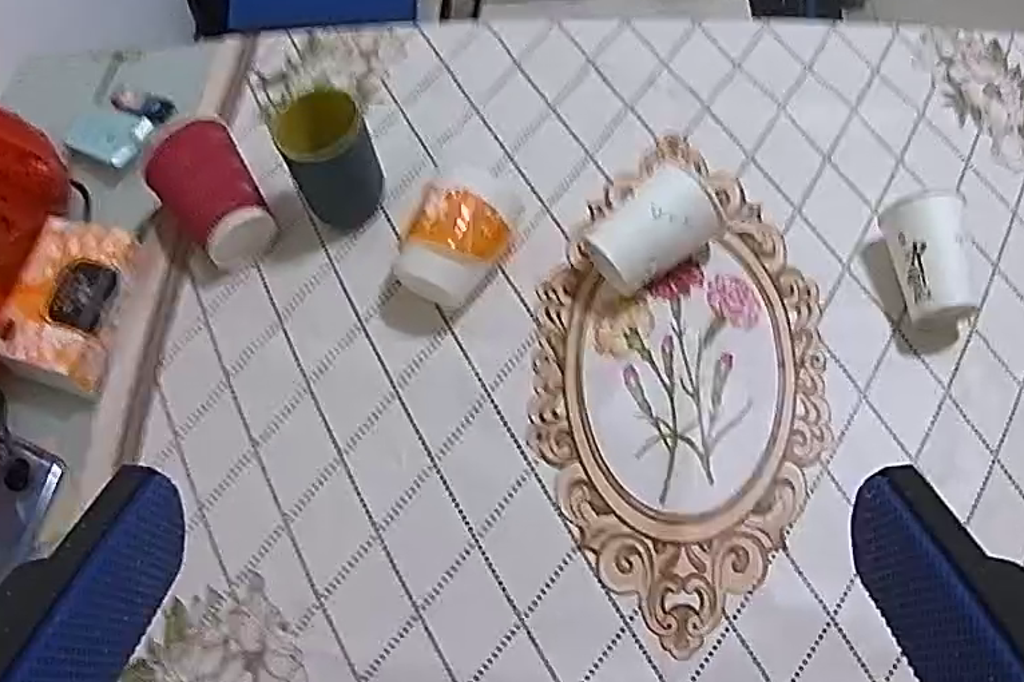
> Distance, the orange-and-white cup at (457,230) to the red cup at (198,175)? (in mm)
Around 222 mm.
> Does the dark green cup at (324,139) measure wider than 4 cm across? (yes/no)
Yes.
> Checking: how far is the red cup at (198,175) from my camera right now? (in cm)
That's 62.2 cm.
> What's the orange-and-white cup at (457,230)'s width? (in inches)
About 2.8 in across.
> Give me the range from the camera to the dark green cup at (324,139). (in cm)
Close to 62.5 cm.
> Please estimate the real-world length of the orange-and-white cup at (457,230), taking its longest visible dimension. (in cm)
close to 10.4 cm
